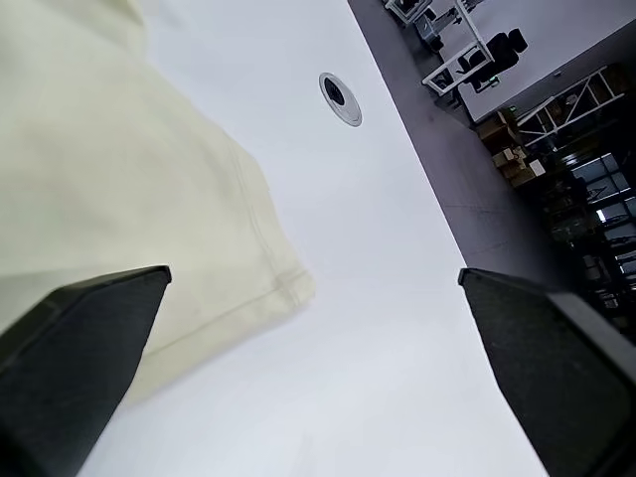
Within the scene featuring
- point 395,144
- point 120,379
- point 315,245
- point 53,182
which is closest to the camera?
point 120,379

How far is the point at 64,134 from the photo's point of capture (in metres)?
0.112

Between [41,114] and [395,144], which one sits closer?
[41,114]

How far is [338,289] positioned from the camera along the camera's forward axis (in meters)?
0.203

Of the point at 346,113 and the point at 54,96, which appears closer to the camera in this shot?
the point at 54,96

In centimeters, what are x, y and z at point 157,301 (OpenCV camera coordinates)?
(-4.6, 1.4, 8.8)

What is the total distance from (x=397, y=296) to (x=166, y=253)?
0.184 m

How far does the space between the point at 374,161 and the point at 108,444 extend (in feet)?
1.023

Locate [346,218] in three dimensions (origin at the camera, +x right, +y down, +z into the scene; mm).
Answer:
(24, -29, 247)

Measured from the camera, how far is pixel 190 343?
12.3 cm

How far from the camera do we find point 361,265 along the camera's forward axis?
0.234 meters

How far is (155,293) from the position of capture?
3.45 inches

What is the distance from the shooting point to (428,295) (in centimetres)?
28.8

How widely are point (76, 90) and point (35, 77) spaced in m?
0.013

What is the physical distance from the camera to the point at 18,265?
0.290 ft

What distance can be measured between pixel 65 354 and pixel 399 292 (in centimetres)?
23.3

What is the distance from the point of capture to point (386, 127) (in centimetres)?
39.9

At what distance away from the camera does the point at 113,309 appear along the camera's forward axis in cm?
7.0

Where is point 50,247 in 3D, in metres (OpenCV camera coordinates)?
(-0.085, -0.002, 0.096)

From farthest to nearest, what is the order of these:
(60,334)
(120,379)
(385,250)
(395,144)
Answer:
(395,144)
(385,250)
(120,379)
(60,334)

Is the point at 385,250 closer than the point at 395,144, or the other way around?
the point at 385,250

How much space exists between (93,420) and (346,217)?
20.8 cm
